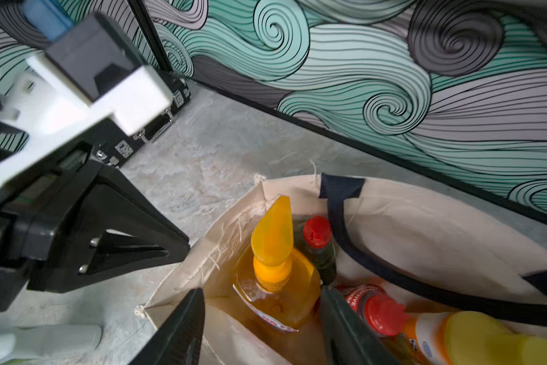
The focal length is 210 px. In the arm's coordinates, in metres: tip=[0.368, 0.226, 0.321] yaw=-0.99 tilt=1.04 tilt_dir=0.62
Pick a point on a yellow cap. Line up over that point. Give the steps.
Yellow cap: pixel (276, 256)
Spot straight below the gripper: (266, 315)
Error right in the picture ≈ 0.010 m
Error up in the picture ≈ 0.034 m
Picture right, in the arm's axes = (cos(yaw), sin(yaw)) = (cos(-0.99), sin(-0.99)) = (0.549, -0.836)
Picture up, in the arm's axes = (-sin(yaw), cos(yaw)) = (0.836, 0.549)
Move = error right * picture right + error up * picture up = 0.010 * (0.549, -0.836) + 0.034 * (0.836, 0.549) = (0.034, 0.010) m
Target = tip + move = (0.368, 0.226) + (0.034, 0.010) = (0.402, 0.236) m
Length of the move = sqrt(0.034^2 + 0.010^2) = 0.035 m
Already lined up (within 0.02 m)? 0.035 >= 0.02, so no
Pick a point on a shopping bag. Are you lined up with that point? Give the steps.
Shopping bag: pixel (437, 250)
Spot straight below the gripper: (266, 315)
Error right in the picture ≈ 0.173 m
Error up in the picture ≈ 0.053 m
Picture right, in the arm's axes = (cos(yaw), sin(yaw)) = (cos(-0.99), sin(-0.99)) = (0.549, -0.836)
Picture up, in the arm's axes = (-sin(yaw), cos(yaw)) = (0.836, 0.549)
Move = error right * picture right + error up * picture up = 0.173 * (0.549, -0.836) + 0.053 * (0.836, 0.549) = (0.139, -0.116) m
Target = tip + move = (0.368, 0.226) + (0.139, -0.116) = (0.507, 0.110) m
Length of the move = sqrt(0.139^2 + (-0.116)^2) = 0.181 m
Lined up (within 0.02 m)? 0.181 >= 0.02, so no
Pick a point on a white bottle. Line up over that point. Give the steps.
White bottle: pixel (61, 340)
Spot straight below the gripper: (266, 315)
Error right in the picture ≈ -0.304 m
Error up in the picture ≈ -0.027 m
Picture right, in the arm's axes = (cos(yaw), sin(yaw)) = (cos(-0.99), sin(-0.99)) = (0.549, -0.836)
Picture up, in the arm's axes = (-sin(yaw), cos(yaw)) = (0.836, 0.549)
Move = error right * picture right + error up * picture up = -0.304 * (0.549, -0.836) + (-0.027) * (0.836, 0.549) = (-0.189, 0.239) m
Target = tip + move = (0.368, 0.226) + (-0.189, 0.239) = (0.179, 0.465) m
Length of the move = sqrt((-0.189)^2 + 0.239^2) = 0.305 m
Already lined up (within 0.02 m)? 0.305 >= 0.02, so no
